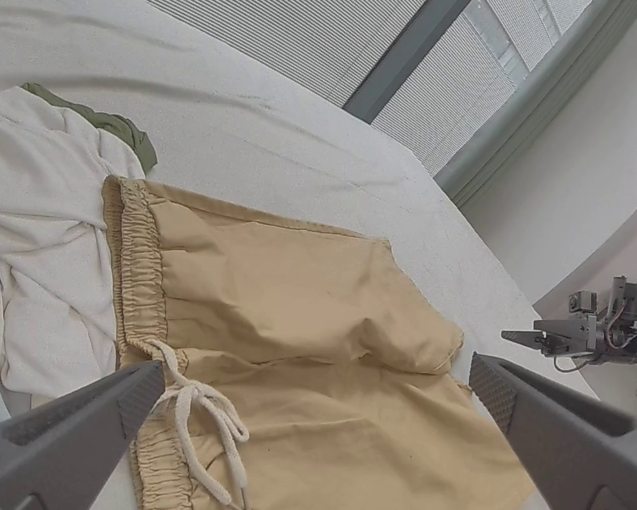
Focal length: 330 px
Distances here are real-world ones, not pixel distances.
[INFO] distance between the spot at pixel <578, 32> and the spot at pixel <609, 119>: 0.54 meters
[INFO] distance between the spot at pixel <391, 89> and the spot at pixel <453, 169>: 0.67 meters
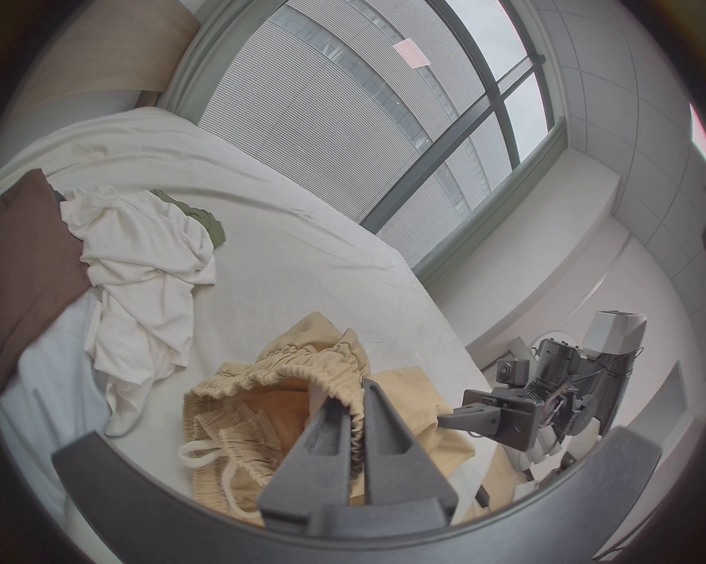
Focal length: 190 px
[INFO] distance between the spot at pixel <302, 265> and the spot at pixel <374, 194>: 1.17 meters
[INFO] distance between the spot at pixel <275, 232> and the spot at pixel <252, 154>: 0.84 meters
